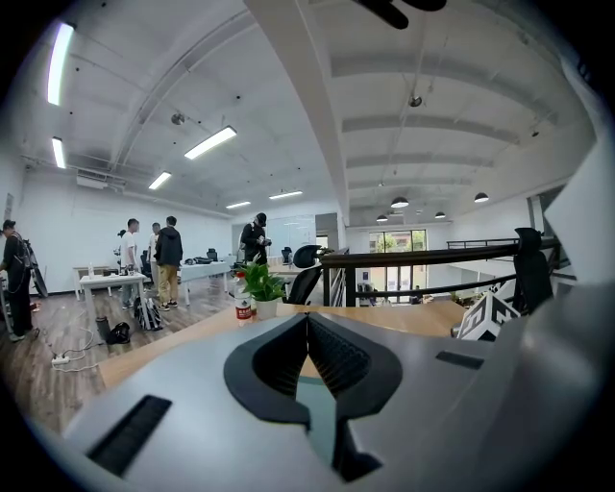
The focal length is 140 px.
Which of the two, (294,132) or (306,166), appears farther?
(306,166)

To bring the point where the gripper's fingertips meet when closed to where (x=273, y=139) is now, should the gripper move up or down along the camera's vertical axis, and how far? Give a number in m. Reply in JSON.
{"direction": "up", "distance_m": 2.663}

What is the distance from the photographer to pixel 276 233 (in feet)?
20.899

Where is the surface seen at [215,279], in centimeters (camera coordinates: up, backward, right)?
(-143.8, -526.1, -369.2)

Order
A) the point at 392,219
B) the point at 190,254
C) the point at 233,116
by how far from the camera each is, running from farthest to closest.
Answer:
the point at 392,219
the point at 190,254
the point at 233,116

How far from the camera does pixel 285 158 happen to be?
3983mm

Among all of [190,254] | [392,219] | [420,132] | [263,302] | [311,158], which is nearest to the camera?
[263,302]

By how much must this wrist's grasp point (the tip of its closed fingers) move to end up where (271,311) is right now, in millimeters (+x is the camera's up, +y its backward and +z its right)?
(-246, -485, -163)

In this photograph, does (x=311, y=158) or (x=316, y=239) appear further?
(x=316, y=239)

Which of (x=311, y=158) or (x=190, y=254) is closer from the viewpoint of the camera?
(x=311, y=158)

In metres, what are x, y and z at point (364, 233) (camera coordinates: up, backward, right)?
(0.541, -6.928, 2.885)

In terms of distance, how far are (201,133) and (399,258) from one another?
429.4 cm

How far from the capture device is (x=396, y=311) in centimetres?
59.1

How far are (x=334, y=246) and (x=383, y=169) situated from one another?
11.465ft

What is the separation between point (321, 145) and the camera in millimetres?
1436

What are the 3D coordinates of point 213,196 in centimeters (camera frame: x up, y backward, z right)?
(215.1, -576.8, -420.6)

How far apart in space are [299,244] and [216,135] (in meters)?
4.808

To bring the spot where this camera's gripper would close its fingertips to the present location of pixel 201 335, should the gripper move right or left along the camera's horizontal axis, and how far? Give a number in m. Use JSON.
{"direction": "left", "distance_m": 0.399}

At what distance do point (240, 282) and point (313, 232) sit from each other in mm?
5477

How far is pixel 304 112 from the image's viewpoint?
7.780 ft

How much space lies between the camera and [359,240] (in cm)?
695.7

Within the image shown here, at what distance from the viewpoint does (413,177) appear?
4768mm

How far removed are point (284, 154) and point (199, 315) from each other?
449.1cm

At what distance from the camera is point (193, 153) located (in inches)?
78.79

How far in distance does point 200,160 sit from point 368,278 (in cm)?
944.4

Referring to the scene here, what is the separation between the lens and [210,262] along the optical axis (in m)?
3.318

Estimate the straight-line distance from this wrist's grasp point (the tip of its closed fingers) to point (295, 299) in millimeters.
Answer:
839
